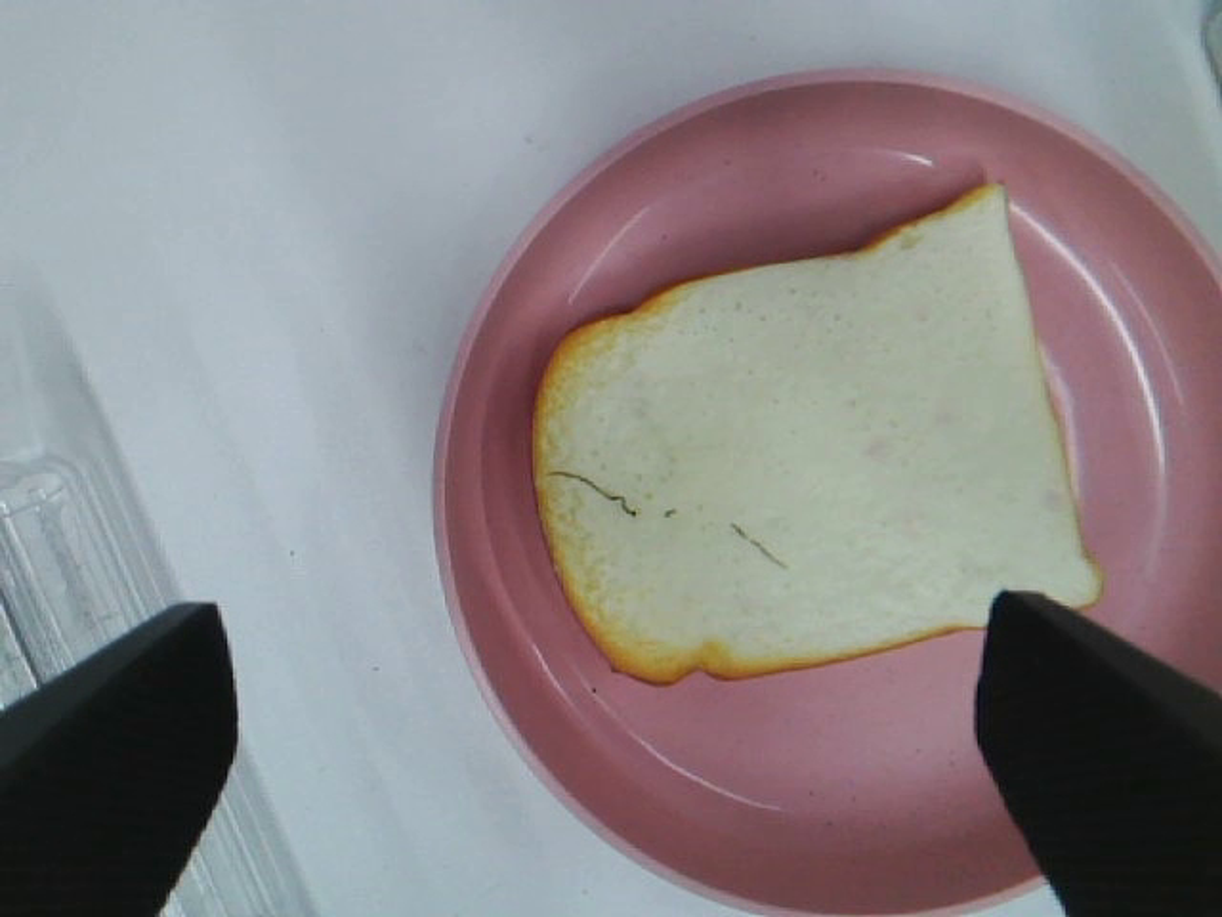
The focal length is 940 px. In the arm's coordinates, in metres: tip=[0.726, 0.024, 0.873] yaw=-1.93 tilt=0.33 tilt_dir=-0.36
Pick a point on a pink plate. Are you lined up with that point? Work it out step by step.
Pink plate: pixel (825, 791)
Going straight down, the gripper lands at: (597, 526)
Gap right in the image ≈ 0.063 m
Gap up in the image ≈ -0.074 m
Image right, in the arm's axes = (cos(yaw), sin(yaw)) = (cos(-1.93), sin(-1.93)) = (-0.352, -0.936)
Image up, in the arm's axes = (-sin(yaw), cos(yaw)) = (0.936, -0.352)
Move = gap right * image right + gap up * image up = 0.063 * (-0.352, -0.936) + (-0.074) * (0.936, -0.352) = (-0.091, -0.033) m
Goal = tip + move = (0.726, 0.024) + (-0.091, -0.033) = (0.635, -0.009) m
Length of the move = sqrt((-0.091)^2 + (-0.033)^2) = 0.097 m
Lined up (within 0.02 m)? 0.097 >= 0.02, so no
